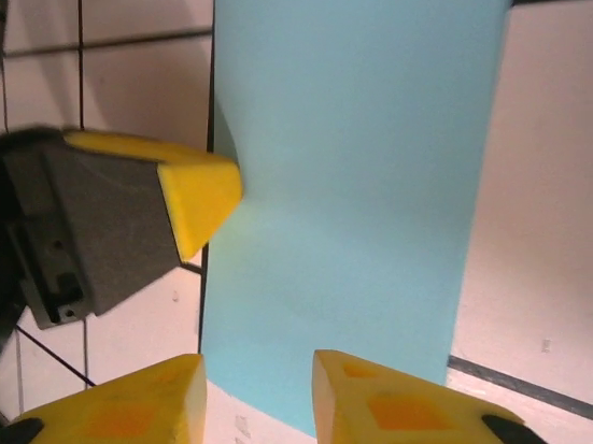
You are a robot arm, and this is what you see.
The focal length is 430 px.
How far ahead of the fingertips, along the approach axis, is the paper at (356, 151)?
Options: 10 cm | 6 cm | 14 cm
6 cm
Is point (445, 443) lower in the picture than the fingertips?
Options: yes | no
yes
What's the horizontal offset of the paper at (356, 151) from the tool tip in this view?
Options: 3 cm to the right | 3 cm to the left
3 cm to the right
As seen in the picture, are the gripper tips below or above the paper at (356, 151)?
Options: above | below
below
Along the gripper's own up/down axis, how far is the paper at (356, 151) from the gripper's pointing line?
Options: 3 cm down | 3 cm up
3 cm up
